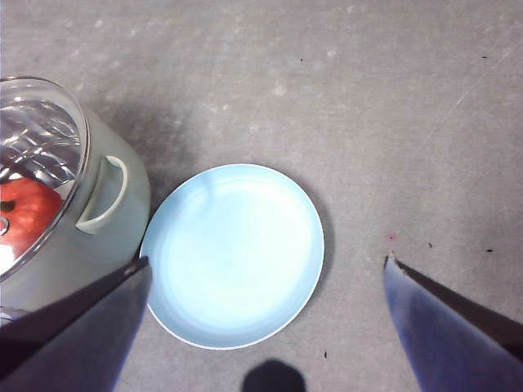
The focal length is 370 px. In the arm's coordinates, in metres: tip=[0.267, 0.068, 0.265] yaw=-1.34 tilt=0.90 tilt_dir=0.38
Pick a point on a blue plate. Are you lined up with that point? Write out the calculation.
Blue plate: at (238, 254)
Going straight down, the gripper lands at: (312, 351)
Gap right in the image ~ -0.075 m
Gap up in the image ~ 0.099 m
Image right, in the arm's axes = (cos(yaw), sin(yaw)) = (cos(-1.34), sin(-1.34)) = (0.229, -0.973)
Image up, in the arm's axes = (-sin(yaw), cos(yaw)) = (0.973, 0.229)
Move = gap right * image right + gap up * image up = -0.075 * (0.229, -0.973) + 0.099 * (0.973, 0.229) = (0.079, 0.096) m
New position = tip + move = (0.267, 0.068) + (0.079, 0.096) = (0.346, 0.164) m
Distance to move = sqrt(0.079**2 + 0.096**2) = 0.124 m
Lined up (within 0.02 m)? 0.124 >= 0.02, so no
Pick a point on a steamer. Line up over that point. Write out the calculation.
Steamer: at (107, 237)
Going straight down, the gripper lands at: (312, 351)
Gap right in the image ~ -0.184 m
Gap up in the image ~ 0.094 m
Image right, in the arm's axes = (cos(yaw), sin(yaw)) = (cos(-1.34), sin(-1.34)) = (0.229, -0.973)
Image up, in the arm's axes = (-sin(yaw), cos(yaw)) = (0.973, 0.229)
Move = gap right * image right + gap up * image up = -0.184 * (0.229, -0.973) + 0.094 * (0.973, 0.229) = (0.049, 0.201) m
New position = tip + move = (0.267, 0.068) + (0.049, 0.201) = (0.316, 0.269) m
Distance to move = sqrt(0.049**2 + 0.201**2) = 0.207 m
Lined up already (within 0.02 m)? 0.207 >= 0.02, so no
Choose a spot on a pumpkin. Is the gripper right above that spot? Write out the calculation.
Pumpkin: at (29, 208)
Going straight down, the gripper lands at: (312, 351)
Gap right in the image ~ -0.261 m
Gap up in the image ~ 0.120 m
Image right, in the arm's axes = (cos(yaw), sin(yaw)) = (cos(-1.34), sin(-1.34)) = (0.229, -0.973)
Image up, in the arm's axes = (-sin(yaw), cos(yaw)) = (0.973, 0.229)
Move = gap right * image right + gap up * image up = -0.261 * (0.229, -0.973) + 0.120 * (0.973, 0.229) = (0.057, 0.281) m
New position = tip + move = (0.267, 0.068) + (0.057, 0.281) = (0.324, 0.349) m
Distance to move = sqrt(0.057**2 + 0.281**2) = 0.287 m
Lined up (within 0.02 m)? 0.287 >= 0.02, so no
